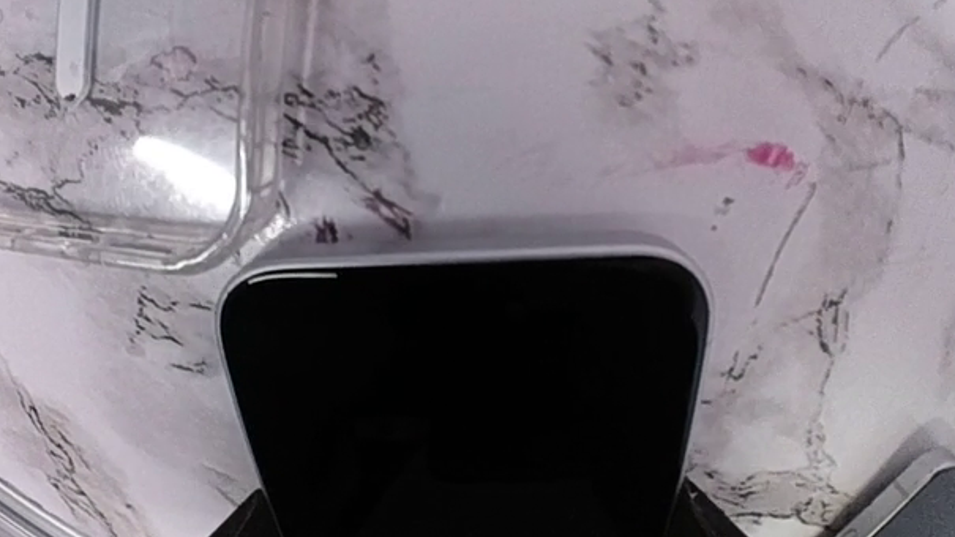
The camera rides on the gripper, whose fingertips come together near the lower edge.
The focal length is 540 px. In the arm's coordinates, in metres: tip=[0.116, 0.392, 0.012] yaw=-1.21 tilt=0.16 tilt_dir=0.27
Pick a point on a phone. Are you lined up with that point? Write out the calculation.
Phone: pixel (468, 416)
Where the gripper would land: (473, 521)
Gap right in the picture ≈ -0.001 m
Gap up in the picture ≈ 0.029 m
Picture right, in the arm's axes = (cos(yaw), sin(yaw)) = (cos(-1.21), sin(-1.21)) = (0.353, -0.936)
Picture up, in the arm's axes = (-sin(yaw), cos(yaw)) = (0.936, 0.353)
Move = gap right × picture right + gap up × picture up = -0.001 × (0.353, -0.936) + 0.029 × (0.936, 0.353) = (0.027, 0.011) m
Goal = tip + move = (0.116, 0.392) + (0.027, 0.011) = (0.143, 0.403) m
Length of the move = √(0.027² + 0.011²) = 0.029 m
Lined up (within 0.02 m)? 0.029 ≥ 0.02, so no
